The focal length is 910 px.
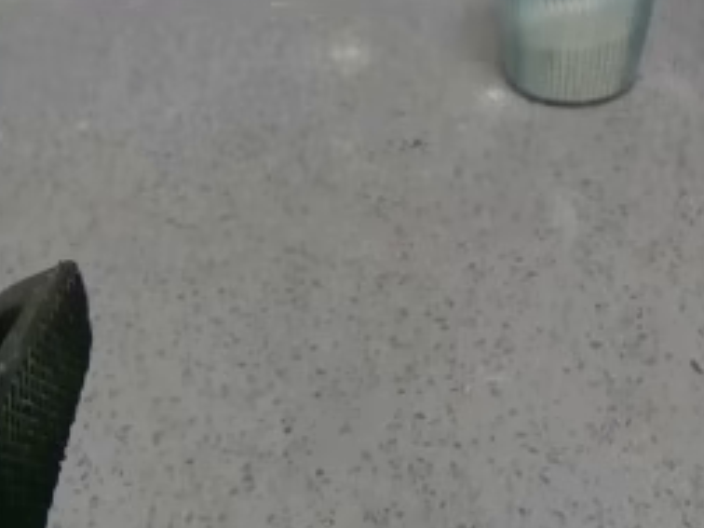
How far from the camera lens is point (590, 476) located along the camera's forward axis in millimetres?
305

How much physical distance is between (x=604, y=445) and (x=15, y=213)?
0.304m

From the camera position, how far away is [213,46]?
567mm

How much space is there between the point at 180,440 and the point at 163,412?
1.7 centimetres

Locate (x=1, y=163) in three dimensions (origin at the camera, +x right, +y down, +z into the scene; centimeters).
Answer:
(-18.9, -5.3, 48.9)

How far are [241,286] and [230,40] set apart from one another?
23.1 cm

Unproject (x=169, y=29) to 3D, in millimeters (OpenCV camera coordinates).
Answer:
(-118, -150, 592)

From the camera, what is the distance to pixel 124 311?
38.9cm

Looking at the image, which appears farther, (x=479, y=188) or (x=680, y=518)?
(x=479, y=188)

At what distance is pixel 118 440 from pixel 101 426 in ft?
0.035

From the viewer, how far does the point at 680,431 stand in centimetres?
31.7

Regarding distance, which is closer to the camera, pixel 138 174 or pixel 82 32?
pixel 138 174

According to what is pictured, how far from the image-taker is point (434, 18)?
1.868 feet

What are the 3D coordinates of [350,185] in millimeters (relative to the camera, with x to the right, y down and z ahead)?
(-1, -37, 445)

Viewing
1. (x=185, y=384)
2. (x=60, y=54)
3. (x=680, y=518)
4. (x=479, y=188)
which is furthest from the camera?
(x=60, y=54)

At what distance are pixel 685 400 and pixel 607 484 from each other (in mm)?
49

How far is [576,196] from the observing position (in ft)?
1.384

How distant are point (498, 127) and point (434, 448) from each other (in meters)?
0.209

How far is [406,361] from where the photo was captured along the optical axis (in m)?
0.353

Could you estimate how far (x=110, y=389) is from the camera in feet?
1.166

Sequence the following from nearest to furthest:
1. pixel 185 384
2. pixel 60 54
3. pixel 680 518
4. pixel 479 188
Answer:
pixel 680 518 → pixel 185 384 → pixel 479 188 → pixel 60 54

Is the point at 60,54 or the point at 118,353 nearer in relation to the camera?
the point at 118,353

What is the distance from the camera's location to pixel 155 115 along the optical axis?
511 mm
